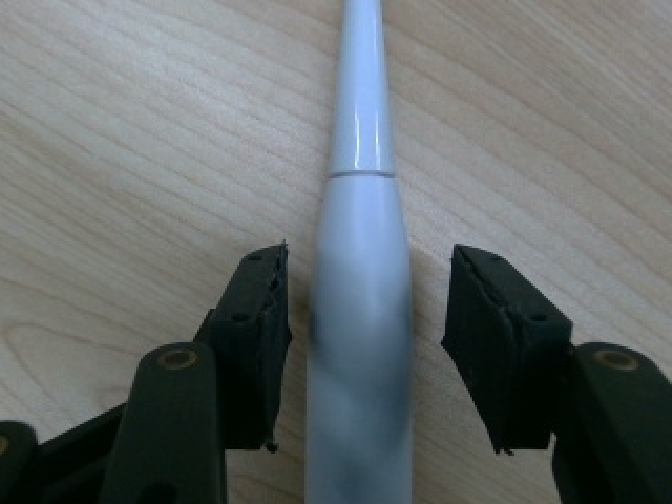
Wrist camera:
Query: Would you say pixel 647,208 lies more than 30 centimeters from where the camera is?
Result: No.
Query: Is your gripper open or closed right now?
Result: It is open.
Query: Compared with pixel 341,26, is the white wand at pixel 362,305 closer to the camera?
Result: Yes.
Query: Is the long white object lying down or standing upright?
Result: It is lying down flat on the surface.
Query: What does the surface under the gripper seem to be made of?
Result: It seems to be made of light wood or a wood-grain laminate.
